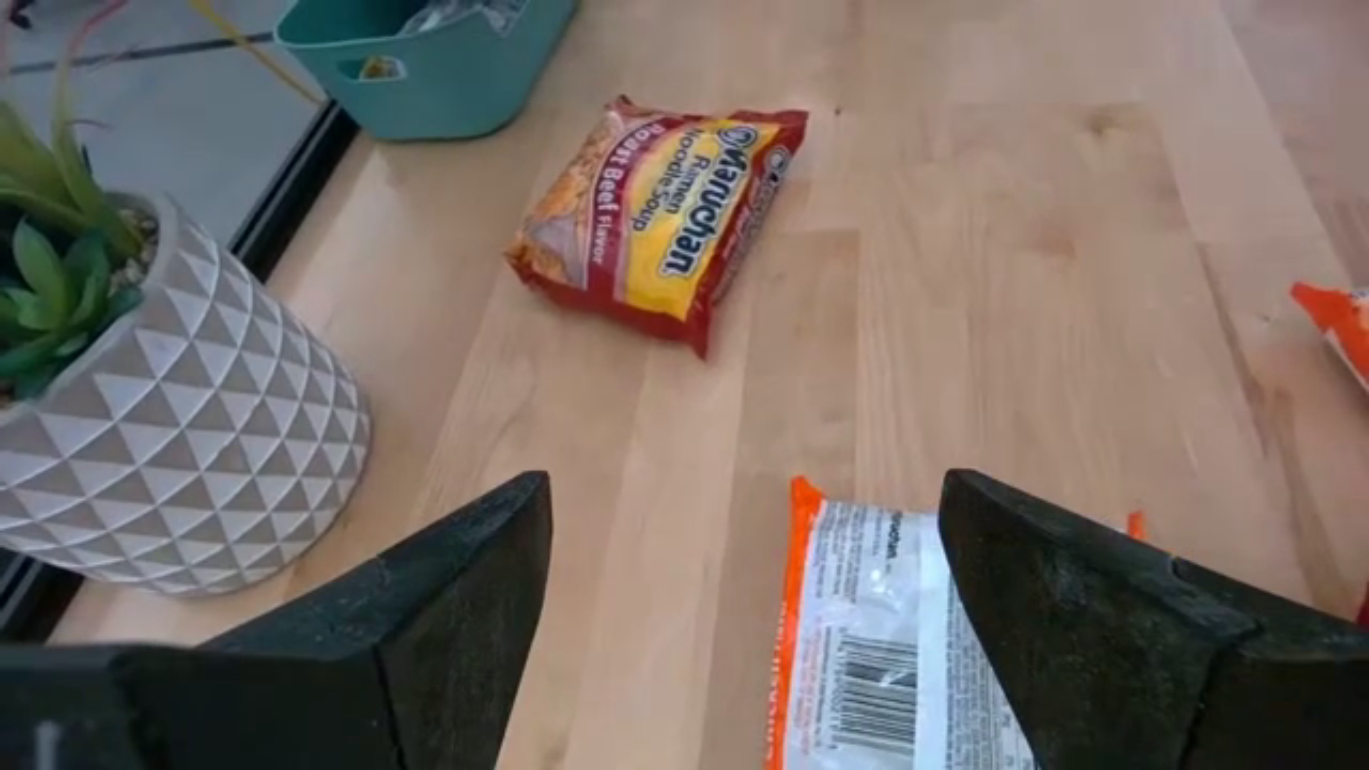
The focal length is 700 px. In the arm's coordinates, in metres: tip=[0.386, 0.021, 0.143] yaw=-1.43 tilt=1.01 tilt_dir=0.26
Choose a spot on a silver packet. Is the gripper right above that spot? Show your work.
Silver packet: pixel (888, 644)
Where the gripper would land: (805, 697)
Error right in the image ≈ 0.026 m
Error up in the image ≈ 0.011 m
Image right, in the arm's axes = (cos(yaw), sin(yaw)) = (cos(-1.43), sin(-1.43)) = (0.140, -0.990)
Image up, in the arm's axes = (-sin(yaw), cos(yaw)) = (0.990, 0.140)
Move = error right · image right + error up · image up = 0.026 · (0.140, -0.990) + 0.011 · (0.990, 0.140) = (0.015, -0.024) m
Goal = tip + move = (0.386, 0.021) + (0.015, -0.024) = (0.401, -0.003) m
Distance to move = √(0.015² + (-0.024)²) = 0.028 m
Lined up (within 0.02 m)? 0.028 ≥ 0.02, so no
